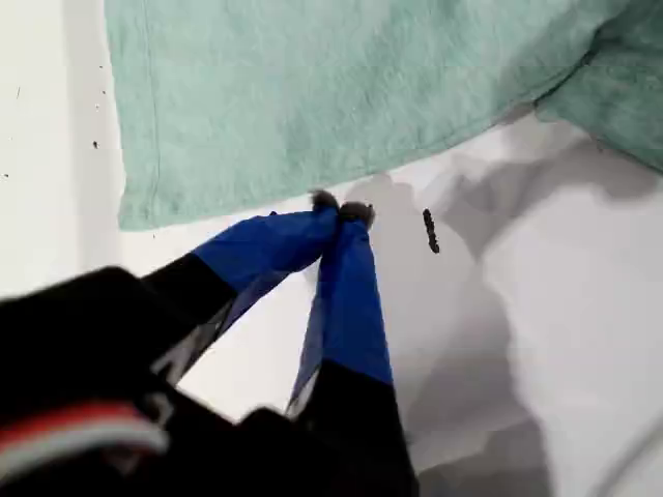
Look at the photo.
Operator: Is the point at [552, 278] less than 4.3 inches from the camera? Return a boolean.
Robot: false
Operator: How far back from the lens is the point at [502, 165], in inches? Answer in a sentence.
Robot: The point at [502, 165] sits 6.9 inches from the camera.
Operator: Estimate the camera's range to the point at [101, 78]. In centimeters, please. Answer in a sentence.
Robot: The depth of the point at [101, 78] is 26.8 centimeters.
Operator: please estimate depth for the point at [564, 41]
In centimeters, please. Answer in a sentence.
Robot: The z-distance from the camera to the point at [564, 41] is 15.9 centimeters.
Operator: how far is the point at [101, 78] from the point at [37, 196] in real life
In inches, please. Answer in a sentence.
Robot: Measured point to point, the point at [37, 196] and the point at [101, 78] are 3.4 inches apart.
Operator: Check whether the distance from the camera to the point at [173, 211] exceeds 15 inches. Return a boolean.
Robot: false
